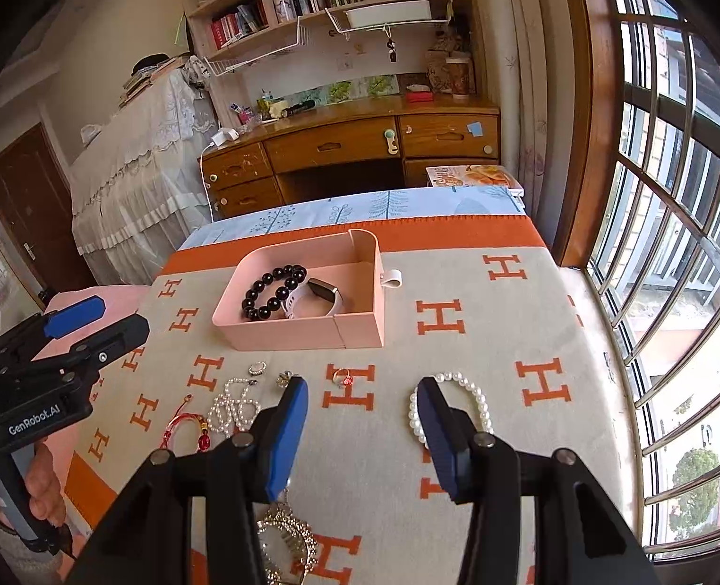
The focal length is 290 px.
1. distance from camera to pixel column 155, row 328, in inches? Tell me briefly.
Pixel column 155, row 328 sits 14.5 inches from the camera.
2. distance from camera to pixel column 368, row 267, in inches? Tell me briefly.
Pixel column 368, row 267 sits 13.9 inches from the camera.
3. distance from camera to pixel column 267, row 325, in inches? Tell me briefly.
Pixel column 267, row 325 sits 10.3 inches from the camera.
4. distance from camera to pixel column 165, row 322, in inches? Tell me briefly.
Pixel column 165, row 322 sits 14.7 inches from the camera.
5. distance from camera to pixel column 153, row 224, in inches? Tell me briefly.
Pixel column 153, row 224 sits 46.6 inches from the camera.
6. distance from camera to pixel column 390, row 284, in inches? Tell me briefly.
Pixel column 390, row 284 sits 11.7 inches from the camera.
